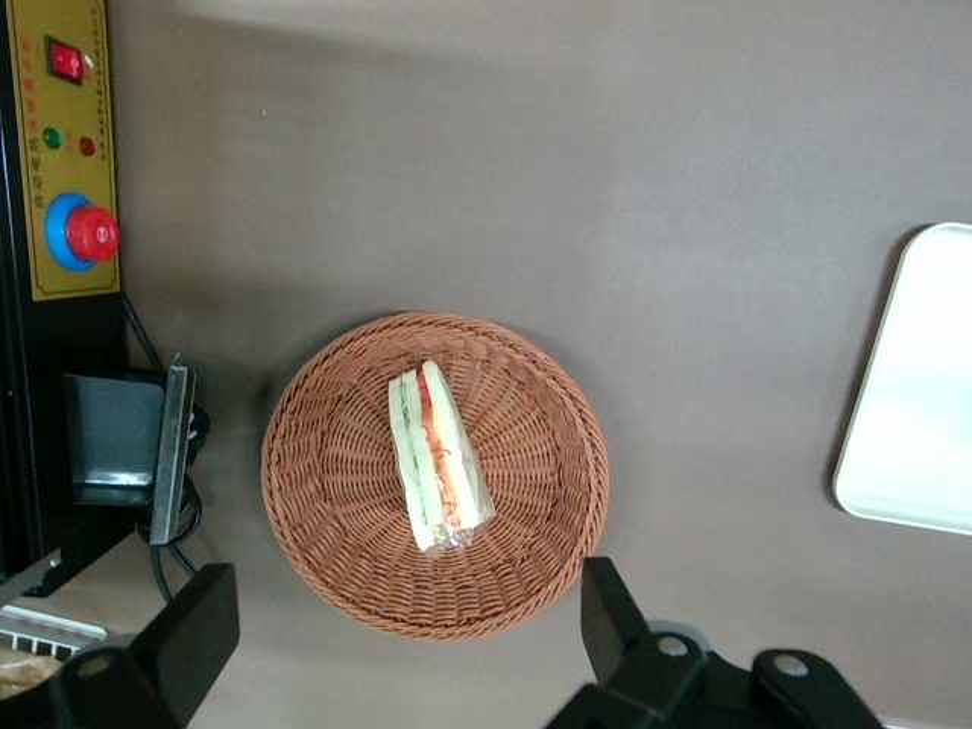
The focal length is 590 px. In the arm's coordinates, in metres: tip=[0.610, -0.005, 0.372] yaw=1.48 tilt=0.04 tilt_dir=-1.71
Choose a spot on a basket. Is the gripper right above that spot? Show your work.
Basket: pixel (331, 489)
Where the gripper would land: (490, 365)
Gap right in the picture: about -0.149 m
Gap up in the picture: about -0.117 m
Picture right, in the arm's axes = (cos(yaw), sin(yaw)) = (cos(1.48), sin(1.48)) = (0.091, 0.996)
Picture up, in the arm's axes = (-sin(yaw), cos(yaw)) = (-0.996, 0.091)
Move = gap right * picture right + gap up * picture up = -0.149 * (0.091, 0.996) + (-0.117) * (-0.996, 0.091) = (0.103, -0.159) m
Target = tip + move = (0.610, -0.005) + (0.103, -0.159) = (0.713, -0.164) m
Length of the move = sqrt(0.103^2 + (-0.159)^2) = 0.189 m
Lined up (within 0.02 m)? 0.189 >= 0.02, so no
